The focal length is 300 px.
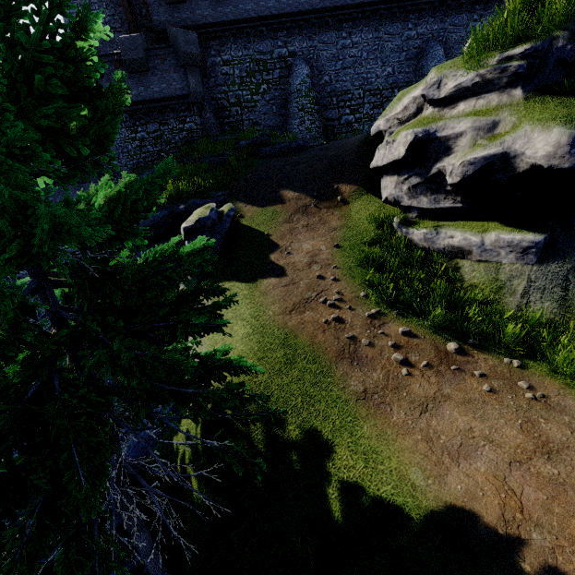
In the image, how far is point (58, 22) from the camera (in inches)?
116

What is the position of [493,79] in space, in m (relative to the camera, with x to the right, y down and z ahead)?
(5.73, -5.78, 8.24)

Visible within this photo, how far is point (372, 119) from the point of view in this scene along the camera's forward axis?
24418 millimetres

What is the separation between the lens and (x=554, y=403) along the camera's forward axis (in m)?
6.38

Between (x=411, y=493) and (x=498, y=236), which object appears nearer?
(x=411, y=493)

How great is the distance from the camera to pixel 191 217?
39.8ft

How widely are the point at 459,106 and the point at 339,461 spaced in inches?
412

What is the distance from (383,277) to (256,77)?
20797mm

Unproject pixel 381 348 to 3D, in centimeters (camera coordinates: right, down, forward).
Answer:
(259, 168, 813)

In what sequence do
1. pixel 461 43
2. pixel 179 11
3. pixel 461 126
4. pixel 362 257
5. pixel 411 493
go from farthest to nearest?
pixel 461 43
pixel 179 11
pixel 362 257
pixel 461 126
pixel 411 493

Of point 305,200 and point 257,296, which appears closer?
point 257,296

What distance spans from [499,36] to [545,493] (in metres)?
11.7

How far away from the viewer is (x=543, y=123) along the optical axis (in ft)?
23.9

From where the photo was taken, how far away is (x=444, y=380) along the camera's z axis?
23.5 ft

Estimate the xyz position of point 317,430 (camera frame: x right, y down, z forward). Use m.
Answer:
(0.67, 3.12, 6.46)

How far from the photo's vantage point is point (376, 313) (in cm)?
915

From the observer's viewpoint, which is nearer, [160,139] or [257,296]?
[257,296]

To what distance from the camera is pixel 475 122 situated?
8.42 metres

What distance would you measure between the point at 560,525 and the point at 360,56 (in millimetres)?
28075

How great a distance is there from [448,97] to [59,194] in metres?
19.0

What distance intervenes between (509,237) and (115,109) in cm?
1005

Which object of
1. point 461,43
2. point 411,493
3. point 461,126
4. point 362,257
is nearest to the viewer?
point 411,493

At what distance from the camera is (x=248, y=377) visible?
7647mm
